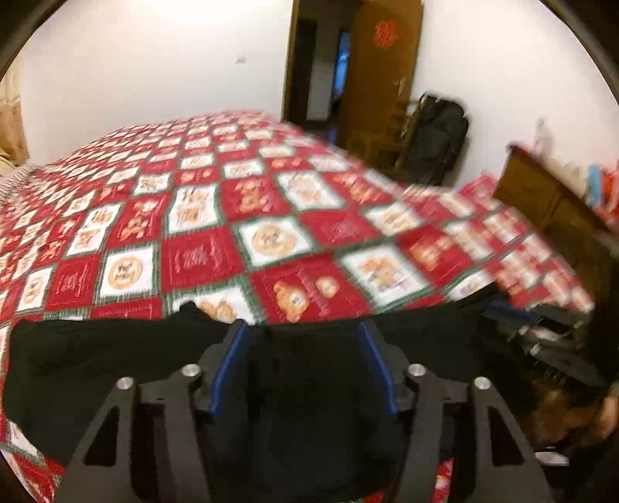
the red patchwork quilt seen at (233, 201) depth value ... 35.2 cm
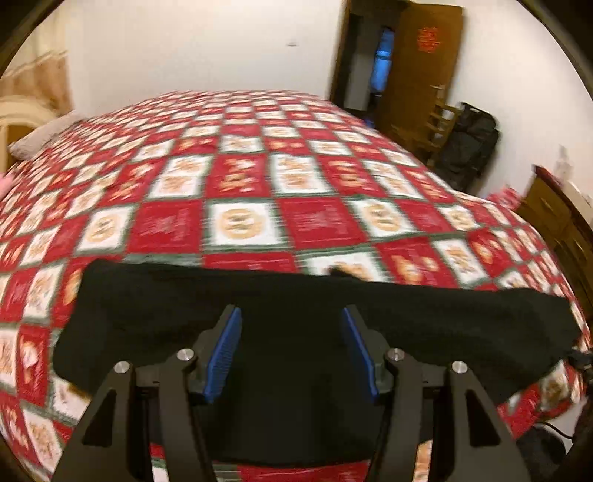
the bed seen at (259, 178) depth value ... 33.9 cm
